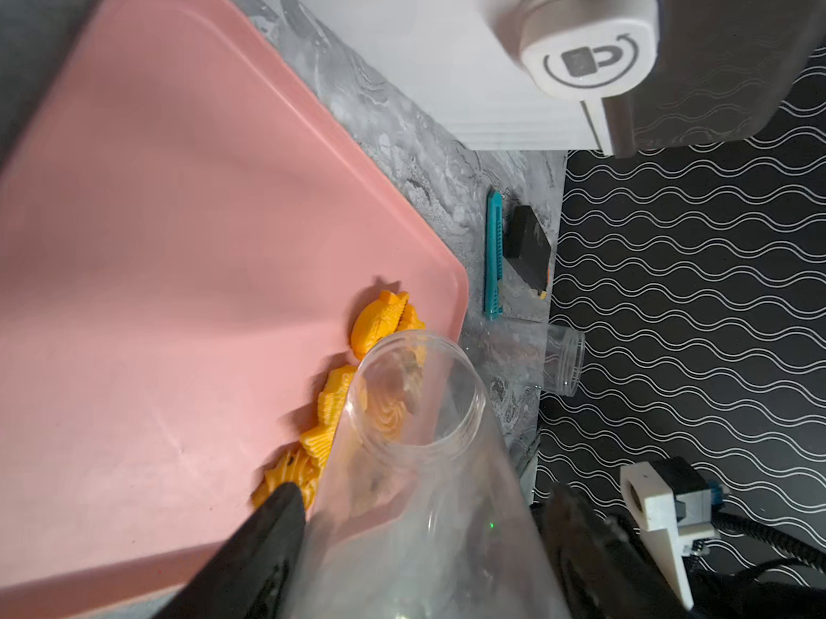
Operator: Looking at the image, is the pink tray near (190, 232) situated on the gripper's left or right?
(A) right (B) left
Robot: (B)
Operator: What's the remaining forward stroke to the pink tray near (190, 232)?
(A) 3.3 inches (B) 7.1 inches
Robot: (A)
Operator: vertical distance from gripper axis to the pink tray near (190, 232) (end-effector frame)?
(A) up 1.8 inches (B) down 1.8 inches
Robot: (A)
